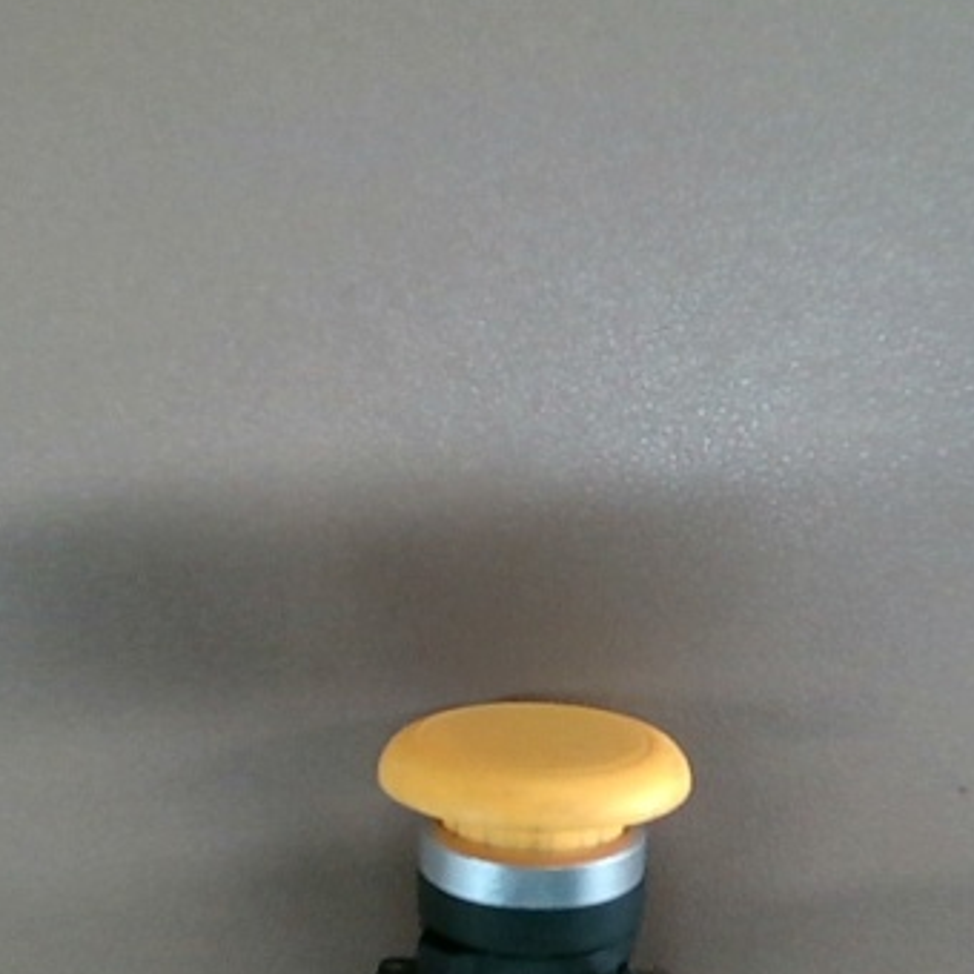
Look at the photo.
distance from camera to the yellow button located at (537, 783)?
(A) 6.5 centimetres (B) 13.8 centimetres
(B) 13.8 centimetres
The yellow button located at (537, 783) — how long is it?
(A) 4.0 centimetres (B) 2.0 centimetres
(A) 4.0 centimetres
